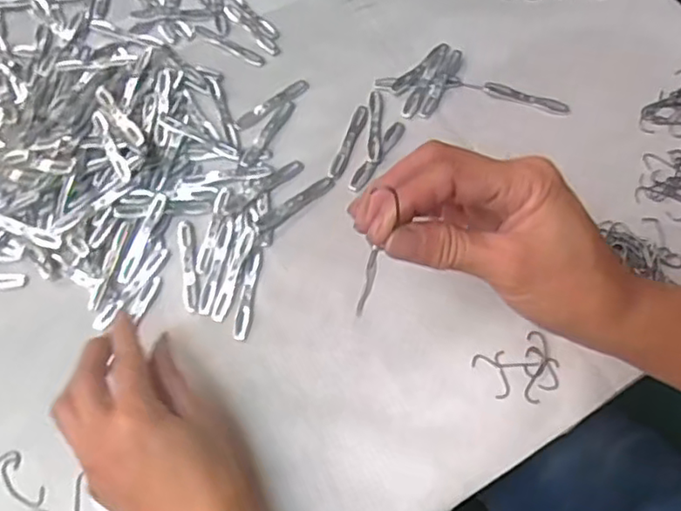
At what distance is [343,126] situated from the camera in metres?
0.487

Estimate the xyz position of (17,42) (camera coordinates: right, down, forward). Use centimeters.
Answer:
(-27.0, -17.9, 53.3)

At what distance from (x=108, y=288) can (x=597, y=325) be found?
0.326 metres

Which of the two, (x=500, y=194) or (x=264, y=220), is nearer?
(x=500, y=194)

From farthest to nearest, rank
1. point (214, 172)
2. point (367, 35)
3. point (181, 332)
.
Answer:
point (367, 35) > point (214, 172) > point (181, 332)

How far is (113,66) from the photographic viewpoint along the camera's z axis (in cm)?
50.4

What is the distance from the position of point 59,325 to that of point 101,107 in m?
0.167

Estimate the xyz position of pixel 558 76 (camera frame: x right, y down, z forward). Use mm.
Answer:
(178, -146, 488)

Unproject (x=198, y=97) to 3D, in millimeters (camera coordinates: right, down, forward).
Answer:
(-113, -127, 499)

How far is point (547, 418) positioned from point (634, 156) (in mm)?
217

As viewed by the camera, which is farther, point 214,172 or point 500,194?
point 214,172

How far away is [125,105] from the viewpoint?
1.636 feet

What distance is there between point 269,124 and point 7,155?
18.9 centimetres

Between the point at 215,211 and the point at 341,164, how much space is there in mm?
100

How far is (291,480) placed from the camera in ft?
1.248

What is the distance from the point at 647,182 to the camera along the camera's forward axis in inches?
17.59

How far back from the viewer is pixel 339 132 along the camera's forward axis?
1.591ft

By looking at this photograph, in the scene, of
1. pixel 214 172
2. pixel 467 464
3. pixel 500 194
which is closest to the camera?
pixel 500 194

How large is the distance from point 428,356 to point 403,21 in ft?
0.960

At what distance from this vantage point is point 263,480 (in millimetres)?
379

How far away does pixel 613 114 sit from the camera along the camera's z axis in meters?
0.473

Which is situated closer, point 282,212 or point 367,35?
point 282,212

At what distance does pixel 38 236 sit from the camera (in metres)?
0.448
